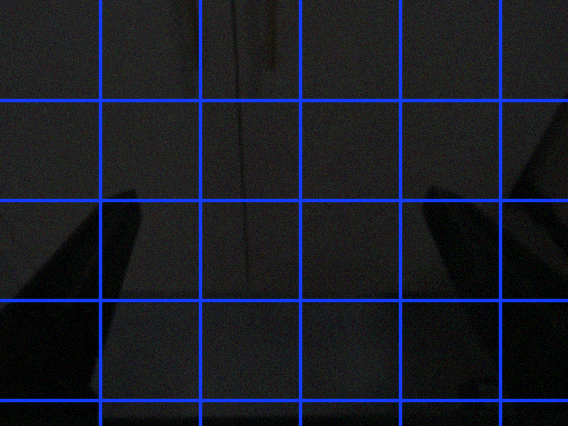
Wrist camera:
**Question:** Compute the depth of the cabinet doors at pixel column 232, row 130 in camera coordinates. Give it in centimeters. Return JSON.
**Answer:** {"estimate_cm": 50.8}

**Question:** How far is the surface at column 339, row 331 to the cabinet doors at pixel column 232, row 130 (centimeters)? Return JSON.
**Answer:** {"estimate_cm": 53.4}

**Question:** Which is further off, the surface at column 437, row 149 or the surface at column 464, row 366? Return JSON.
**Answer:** {"estimate": "surface at column 464, row 366"}

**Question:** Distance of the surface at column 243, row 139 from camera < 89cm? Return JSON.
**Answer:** {"estimate": true}

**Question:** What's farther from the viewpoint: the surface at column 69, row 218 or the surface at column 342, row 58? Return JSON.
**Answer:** {"estimate": "surface at column 69, row 218"}

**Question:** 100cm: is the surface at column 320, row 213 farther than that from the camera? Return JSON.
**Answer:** {"estimate": false}

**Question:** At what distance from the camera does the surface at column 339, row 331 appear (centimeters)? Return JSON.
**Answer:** {"estimate_cm": 84.5}

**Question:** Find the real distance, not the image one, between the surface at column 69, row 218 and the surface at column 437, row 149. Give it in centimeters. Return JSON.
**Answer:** {"estimate_cm": 57.8}

